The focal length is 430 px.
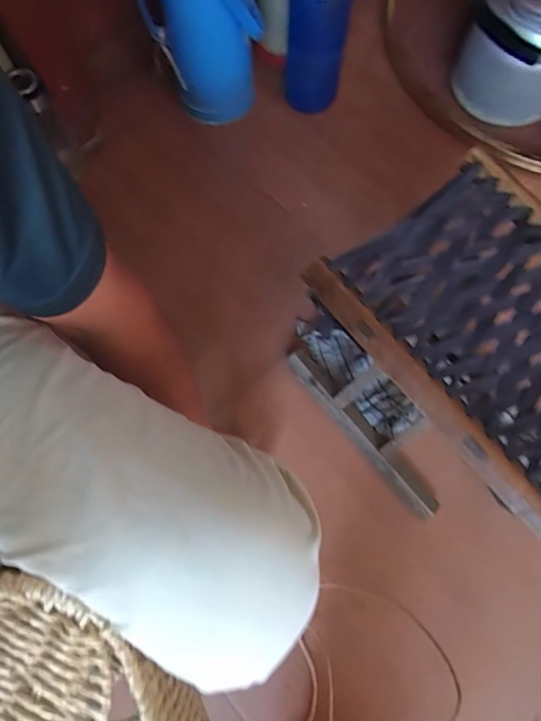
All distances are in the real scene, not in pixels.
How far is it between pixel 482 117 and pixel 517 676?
3.223 ft

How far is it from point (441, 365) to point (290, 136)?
0.645 meters

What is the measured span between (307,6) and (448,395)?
0.663 metres

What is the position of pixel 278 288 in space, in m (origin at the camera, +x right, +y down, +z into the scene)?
(0.012, -0.124, 0.751)

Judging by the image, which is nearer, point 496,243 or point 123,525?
point 123,525

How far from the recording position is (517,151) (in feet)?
2.766

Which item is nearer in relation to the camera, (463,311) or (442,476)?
(463,311)

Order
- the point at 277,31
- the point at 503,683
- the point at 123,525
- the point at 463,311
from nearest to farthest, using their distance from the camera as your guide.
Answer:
the point at 123,525 < the point at 463,311 < the point at 503,683 < the point at 277,31

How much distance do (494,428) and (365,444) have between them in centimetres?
28.3

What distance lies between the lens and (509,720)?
0.578 metres

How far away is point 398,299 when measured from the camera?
437 millimetres

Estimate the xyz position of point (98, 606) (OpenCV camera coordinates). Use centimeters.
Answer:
(-9.1, 13.0, 22.4)

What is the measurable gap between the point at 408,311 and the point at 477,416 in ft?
0.387

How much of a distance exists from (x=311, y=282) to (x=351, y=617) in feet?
1.567

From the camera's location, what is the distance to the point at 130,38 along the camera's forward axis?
0.741 m

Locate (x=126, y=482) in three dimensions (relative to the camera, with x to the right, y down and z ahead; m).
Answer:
(-0.076, 0.065, 0.226)

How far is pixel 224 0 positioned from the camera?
640 mm

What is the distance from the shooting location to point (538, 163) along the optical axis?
2.757 ft

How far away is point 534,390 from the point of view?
16.82 inches

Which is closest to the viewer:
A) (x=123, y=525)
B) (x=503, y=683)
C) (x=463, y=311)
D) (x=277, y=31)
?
(x=123, y=525)

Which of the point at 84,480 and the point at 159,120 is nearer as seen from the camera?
the point at 84,480

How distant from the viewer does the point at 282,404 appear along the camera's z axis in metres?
0.725

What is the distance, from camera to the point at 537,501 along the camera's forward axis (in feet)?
1.251
